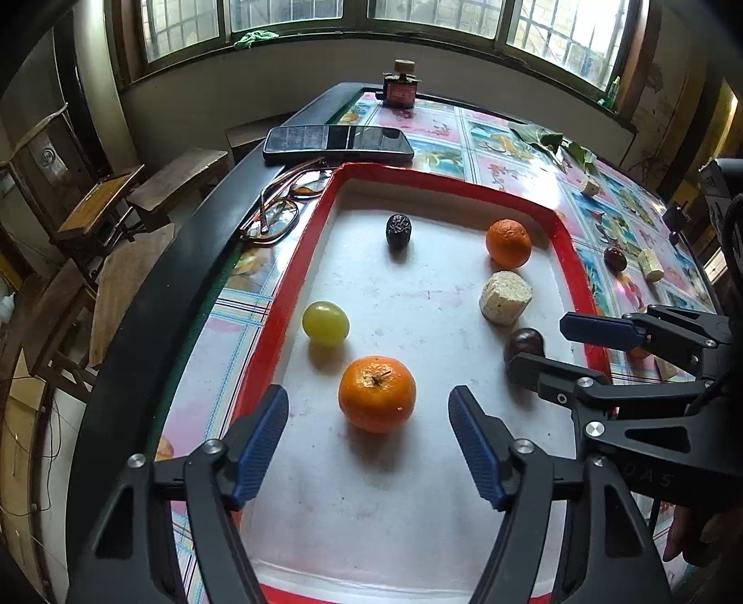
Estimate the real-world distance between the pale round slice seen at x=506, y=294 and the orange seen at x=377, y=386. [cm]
Approximately 10.0cm.

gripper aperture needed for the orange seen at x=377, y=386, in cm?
Approximately 3.4cm.

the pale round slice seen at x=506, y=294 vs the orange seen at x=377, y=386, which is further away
The pale round slice.

